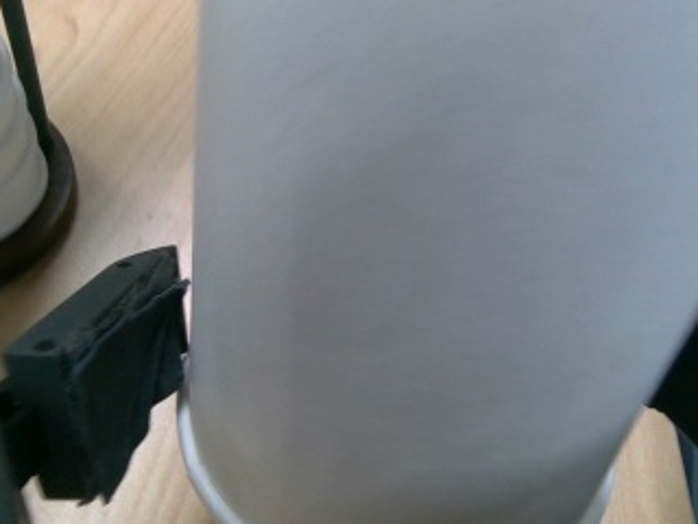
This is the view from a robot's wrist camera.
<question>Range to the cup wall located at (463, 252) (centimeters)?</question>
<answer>5 cm</answer>
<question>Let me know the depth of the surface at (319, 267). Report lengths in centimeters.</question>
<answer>6 cm</answer>
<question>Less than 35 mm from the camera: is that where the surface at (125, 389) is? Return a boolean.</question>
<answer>false</answer>
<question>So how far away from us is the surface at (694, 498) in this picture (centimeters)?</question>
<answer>20 cm</answer>
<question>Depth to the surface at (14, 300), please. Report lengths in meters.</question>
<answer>0.17 m</answer>
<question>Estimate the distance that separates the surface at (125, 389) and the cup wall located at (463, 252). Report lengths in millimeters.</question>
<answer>53 mm</answer>
